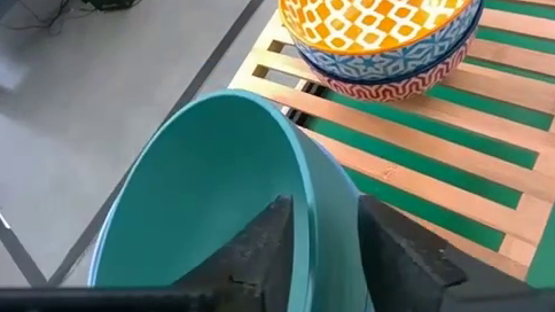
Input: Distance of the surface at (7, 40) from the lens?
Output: 2.39 m.
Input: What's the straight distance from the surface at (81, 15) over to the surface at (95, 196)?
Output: 1.20 m.
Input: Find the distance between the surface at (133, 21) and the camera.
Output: 2.00 m.
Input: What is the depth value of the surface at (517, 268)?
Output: 0.20 m.
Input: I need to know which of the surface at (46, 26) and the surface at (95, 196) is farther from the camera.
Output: The surface at (46, 26).
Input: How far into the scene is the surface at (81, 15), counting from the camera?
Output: 2.19 m.
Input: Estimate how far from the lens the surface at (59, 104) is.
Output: 1.97 m.
